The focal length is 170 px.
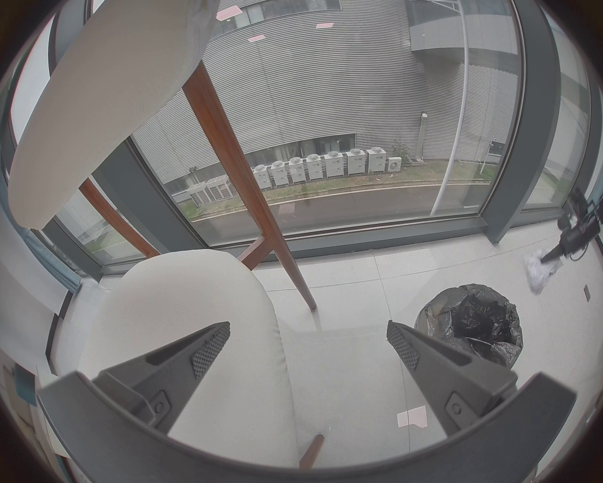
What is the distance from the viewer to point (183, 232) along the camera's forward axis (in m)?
0.642

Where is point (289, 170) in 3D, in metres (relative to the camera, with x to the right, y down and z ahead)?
(-0.041, -0.236, 0.534)

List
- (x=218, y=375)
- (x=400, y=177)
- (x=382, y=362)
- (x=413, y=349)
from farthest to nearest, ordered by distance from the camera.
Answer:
(x=400, y=177), (x=382, y=362), (x=218, y=375), (x=413, y=349)

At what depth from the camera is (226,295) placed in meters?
0.162

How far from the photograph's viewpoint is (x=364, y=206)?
660mm

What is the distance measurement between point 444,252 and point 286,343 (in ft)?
2.429

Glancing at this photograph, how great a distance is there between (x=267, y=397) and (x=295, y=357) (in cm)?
44.3

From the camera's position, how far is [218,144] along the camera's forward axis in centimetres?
14.6

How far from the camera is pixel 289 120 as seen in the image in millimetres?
408

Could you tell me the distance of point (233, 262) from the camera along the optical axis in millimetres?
200

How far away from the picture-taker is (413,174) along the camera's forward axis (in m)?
0.533

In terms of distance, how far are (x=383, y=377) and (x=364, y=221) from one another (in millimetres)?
596

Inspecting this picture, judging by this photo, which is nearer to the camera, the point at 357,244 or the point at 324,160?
the point at 324,160

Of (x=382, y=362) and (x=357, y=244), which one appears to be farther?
(x=357, y=244)

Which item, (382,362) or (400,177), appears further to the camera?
(400,177)

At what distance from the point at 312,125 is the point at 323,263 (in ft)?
1.632

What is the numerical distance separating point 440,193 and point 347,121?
0.521 meters

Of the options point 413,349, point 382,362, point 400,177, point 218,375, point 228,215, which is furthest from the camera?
point 228,215

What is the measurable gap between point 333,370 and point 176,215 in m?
0.814

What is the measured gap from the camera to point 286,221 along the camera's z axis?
71.9 centimetres

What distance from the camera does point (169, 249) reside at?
563 millimetres

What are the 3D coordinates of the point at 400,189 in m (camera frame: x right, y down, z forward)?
(0.390, -0.207, 0.586)

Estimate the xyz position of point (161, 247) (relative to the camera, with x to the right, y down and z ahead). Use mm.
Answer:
(-528, 21, 524)
